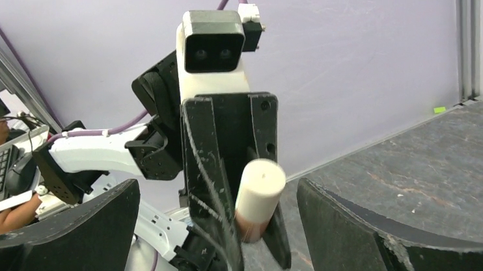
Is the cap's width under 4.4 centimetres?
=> Yep.
